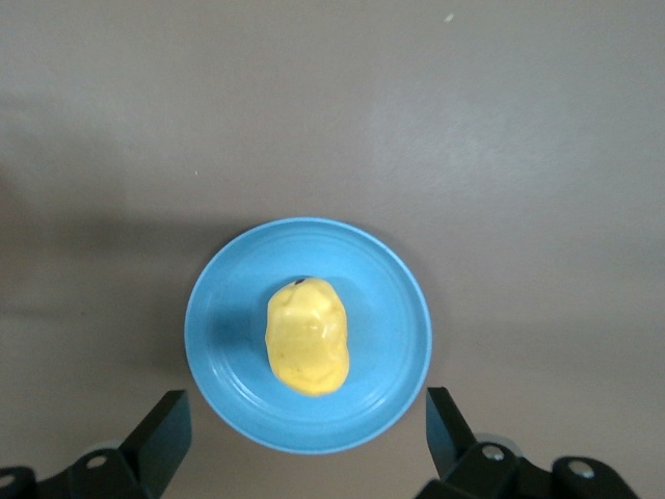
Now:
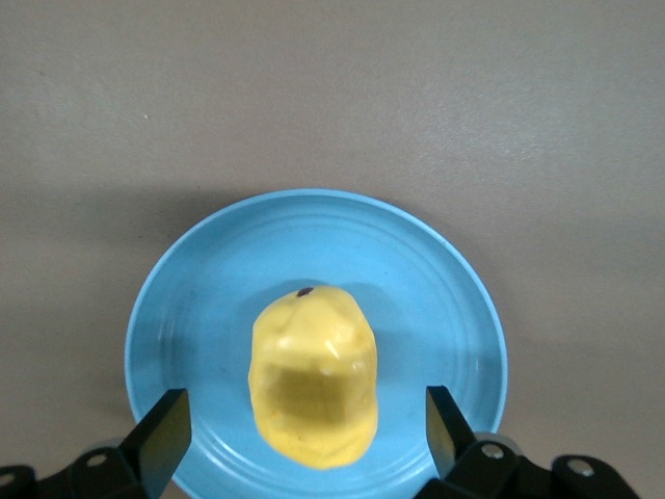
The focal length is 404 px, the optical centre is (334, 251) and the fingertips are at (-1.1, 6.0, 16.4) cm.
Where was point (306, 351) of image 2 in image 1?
[301, 316]
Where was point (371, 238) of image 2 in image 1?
[342, 247]
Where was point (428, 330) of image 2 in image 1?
[381, 306]
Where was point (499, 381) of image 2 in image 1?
[426, 338]
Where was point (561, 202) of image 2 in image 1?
[466, 221]
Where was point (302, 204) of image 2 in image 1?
[297, 227]
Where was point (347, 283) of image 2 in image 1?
[327, 277]
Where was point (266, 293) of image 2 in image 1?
[275, 285]
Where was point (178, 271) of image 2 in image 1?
[218, 273]
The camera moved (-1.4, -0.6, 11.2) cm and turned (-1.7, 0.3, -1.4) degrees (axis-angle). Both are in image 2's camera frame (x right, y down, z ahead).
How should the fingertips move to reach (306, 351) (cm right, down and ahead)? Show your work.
Match in image 1: (301, 316)
Lens distortion: small
With the camera's turn undone = (301, 316) rotated by (1.7, -0.3, 1.4) degrees = (298, 303)
Disparity in y = 303 − 351 = -48 px
Pixels from centre = 303 − 251 = 52 px
Depth = (focal length × move down − pixels from centre × move ahead) ÷ disparity = (404 × (-0.6) − 52 × 11.2) ÷ (-48) = (-242.4 − 582.4) ÷ (-48) = -824.8 ÷ (-48) = 17.2 cm
Right of the camera = (x − centre x) × depth ÷ focal length = (306 − 334) × 17.2 ÷ 404 = -1.2 cm
Down from the camera = (y − centre y) × depth ÷ focal length = (351 − 251) × 17.2 ÷ 404 = 4.3 cm
From the fingertips = (right, down, depth) − fingertips = (-1.2, 4.3, 17.2) − (-1.1, 6.0, 16.4) = (-0.1, -1.7, 0.8) cm
Between the fingers? maybe
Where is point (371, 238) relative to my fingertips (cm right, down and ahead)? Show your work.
Match in image 1: (342, 247)
Lens distortion: small
With the camera's turn undone = (342, 247) rotated by (1.7, -0.3, 1.4) degrees = (340, 235)
Disparity in x = 340 − 371 = -31 px
Pixels from centre = 340 − 334 = 6 px
Depth = (focal length × move right − pixels from centre × move ahead) ÷ disparity = (404 × (-1.4) − 6 × 11.2) ÷ (-31) = (-565.6 − 67.2) ÷ (-31) = -632.8 ÷ (-31) = 20.4 cm
Right of the camera = (x − centre x) × depth ÷ focal length = (371 − 334) × 20.4 ÷ 404 = 1.9 cm
Down from the camera = (y − centre y) × depth ÷ focal length = (238 − 251) × 20.4 ÷ 404 = -0.7 cm
From the fingertips = (right, down, depth) − fingertips = (1.9, -0.7, 20.4) − (-1.1, 6.0, 16.4) = (3.0, -6.7, 4.0) cm
Between the fingers? no
